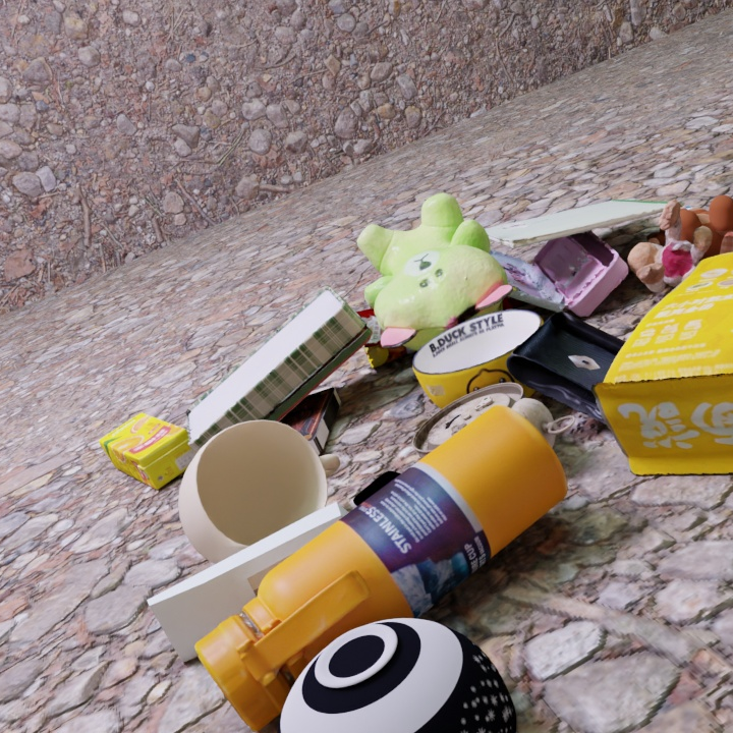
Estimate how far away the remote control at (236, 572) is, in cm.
62.6
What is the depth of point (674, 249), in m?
0.884
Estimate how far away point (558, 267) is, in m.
0.976
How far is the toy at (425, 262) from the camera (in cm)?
93.6
